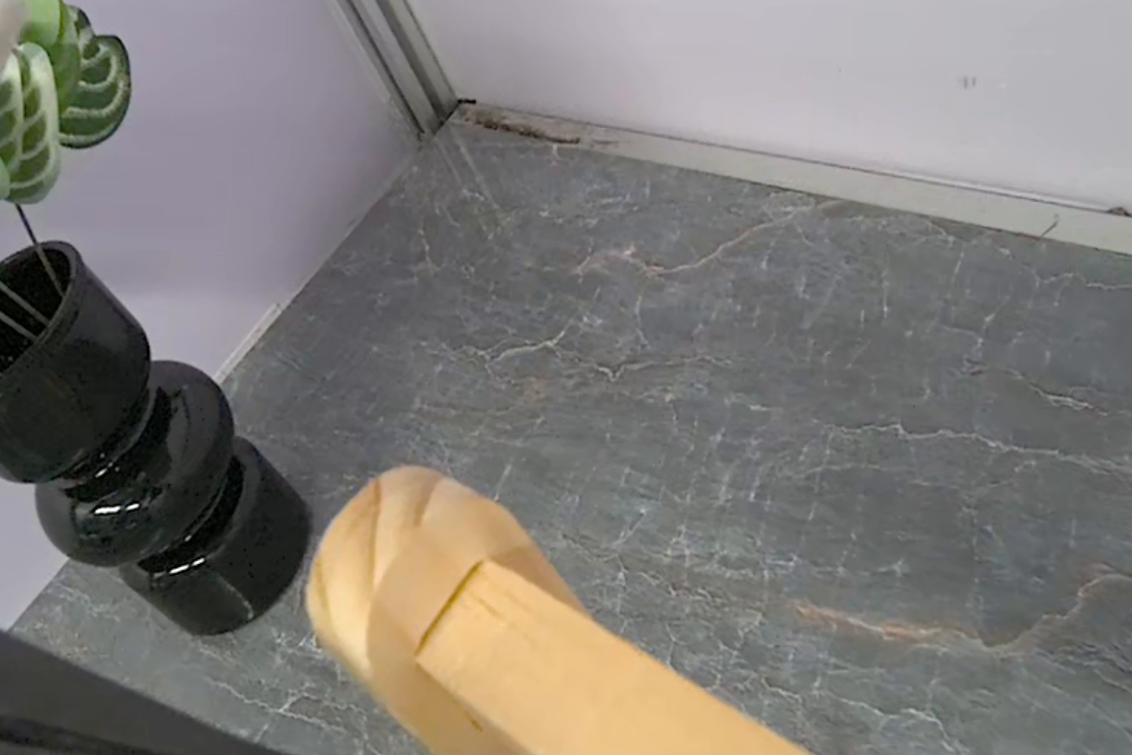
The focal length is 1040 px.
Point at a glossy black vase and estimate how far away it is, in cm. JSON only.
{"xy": [160, 501], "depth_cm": 47.1}
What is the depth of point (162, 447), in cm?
47.3
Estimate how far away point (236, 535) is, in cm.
50.4
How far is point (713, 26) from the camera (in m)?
0.53
